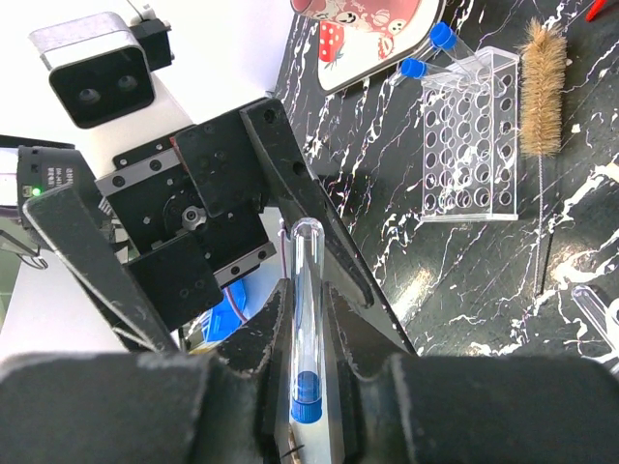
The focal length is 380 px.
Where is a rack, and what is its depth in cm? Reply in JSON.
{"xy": [475, 135], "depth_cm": 33.4}
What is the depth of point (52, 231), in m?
0.16
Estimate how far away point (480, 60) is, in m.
0.28
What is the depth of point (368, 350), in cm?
7.8
